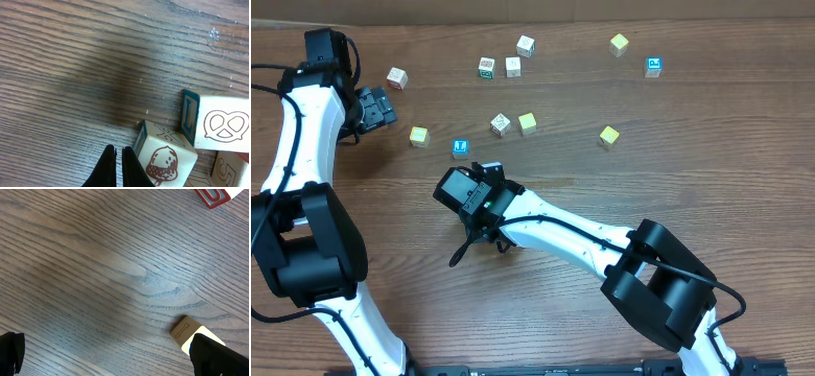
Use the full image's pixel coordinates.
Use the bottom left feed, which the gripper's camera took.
Question: Quick check: fingertips to the tan cube at pixel x=187, y=330, along the approach axis, how far?
Answer: 5.5 cm

Question: Sideways, where's the tan cube at pixel x=187, y=330 compared to the fingertips?
Answer: Right 8.5 cm

